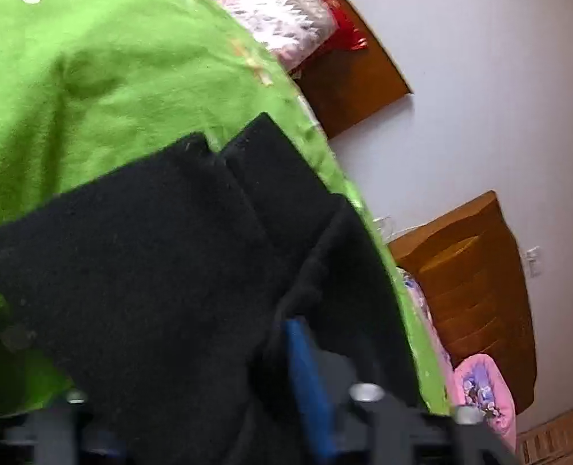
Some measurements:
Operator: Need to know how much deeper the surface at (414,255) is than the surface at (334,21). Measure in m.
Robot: 0.535 metres
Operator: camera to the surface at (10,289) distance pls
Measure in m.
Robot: 0.061 metres
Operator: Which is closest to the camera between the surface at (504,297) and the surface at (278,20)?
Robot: the surface at (278,20)
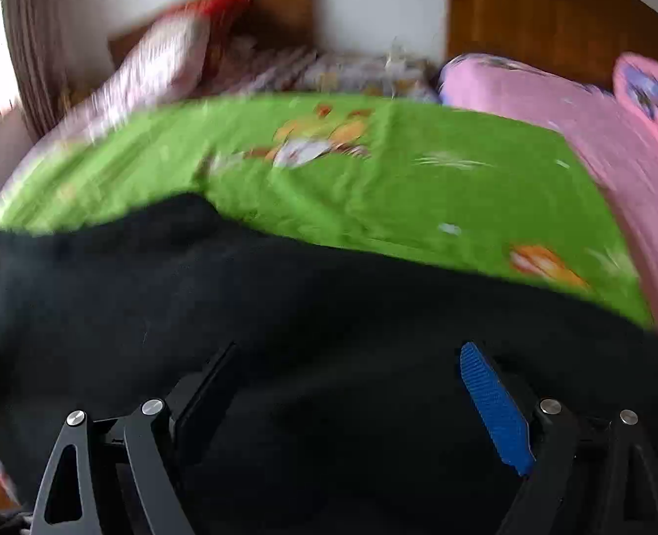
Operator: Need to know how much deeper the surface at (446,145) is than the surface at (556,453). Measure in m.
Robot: 0.229 metres
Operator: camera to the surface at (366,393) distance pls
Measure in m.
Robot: 0.121 metres
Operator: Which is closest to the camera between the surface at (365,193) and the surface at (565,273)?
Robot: the surface at (565,273)
